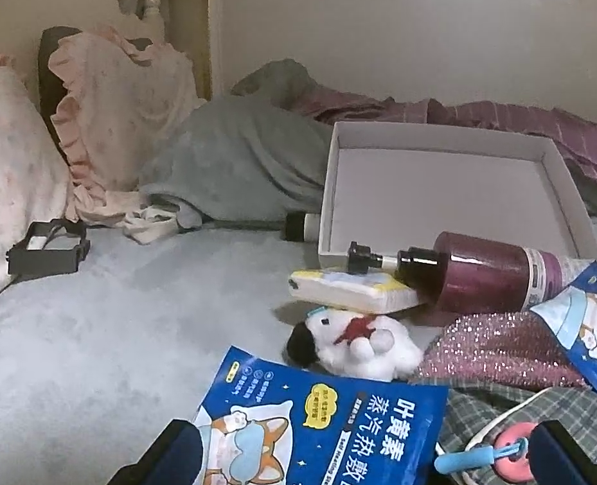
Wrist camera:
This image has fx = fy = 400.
From the camera, the spot at (234, 48) is more distant than the spot at (358, 105) by forty-five centimetres.
Between the spot at (234, 48) and the spot at (585, 308), the distance is one hundred thirty-five centimetres.
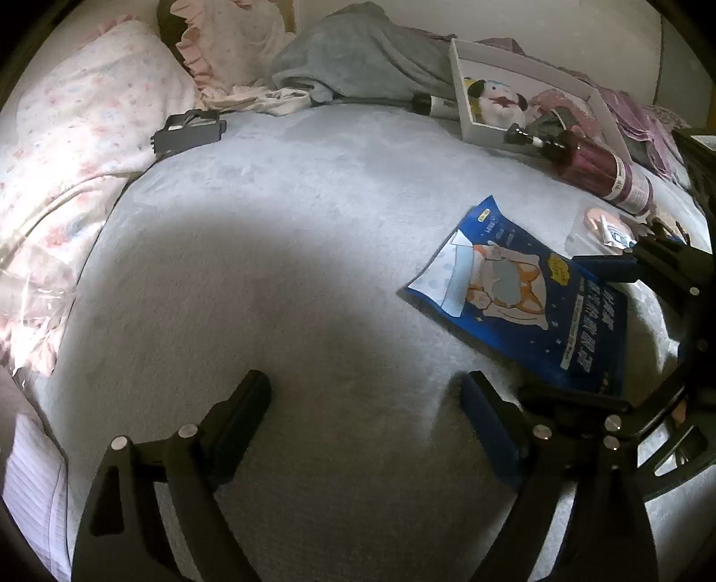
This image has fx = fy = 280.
From the camera, the spot at (200, 164) is more distant than the spot at (311, 166) by three centimetres.
Between the spot at (200, 164) and the spot at (432, 381), the distance is thirty-one centimetres.
